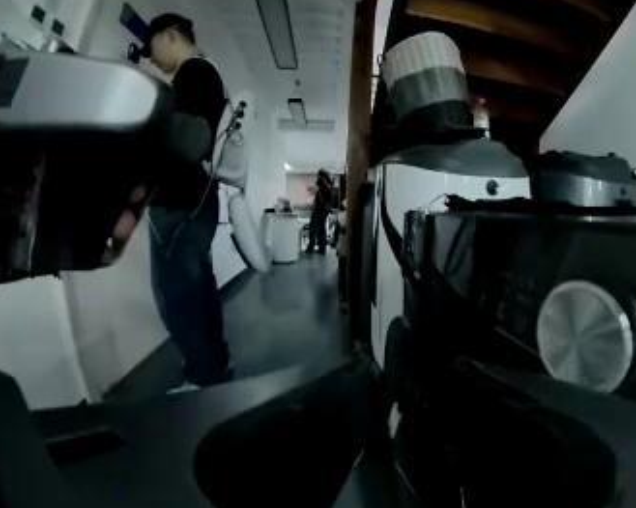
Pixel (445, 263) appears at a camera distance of 1.1 feet.
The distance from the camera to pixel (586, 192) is 2.8 feet.
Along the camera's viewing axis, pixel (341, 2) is 6.4 feet out.
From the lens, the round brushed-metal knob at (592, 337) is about 0.3 feet away.
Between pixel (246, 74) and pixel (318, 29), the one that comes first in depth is pixel (318, 29).
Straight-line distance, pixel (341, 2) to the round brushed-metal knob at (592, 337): 9.2 feet.
